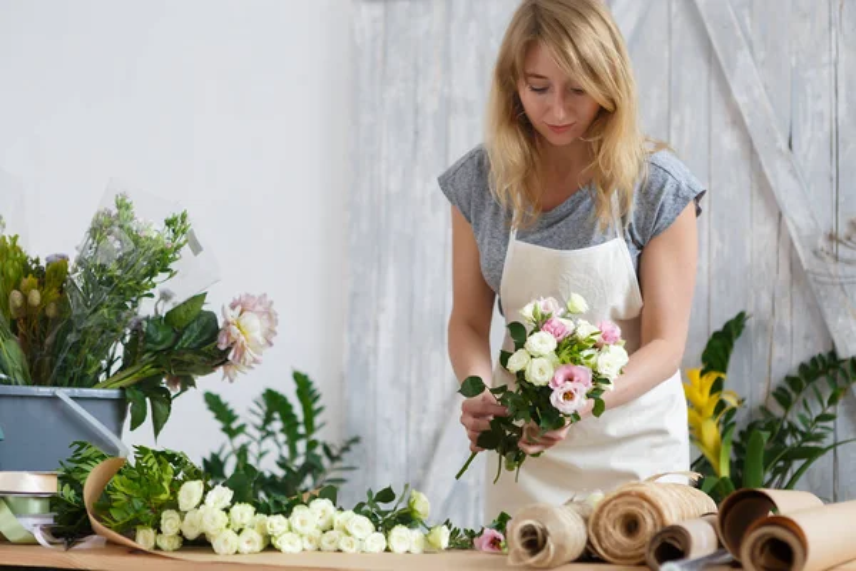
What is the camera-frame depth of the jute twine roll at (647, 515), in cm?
183.6
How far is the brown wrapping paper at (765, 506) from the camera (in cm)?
179.3
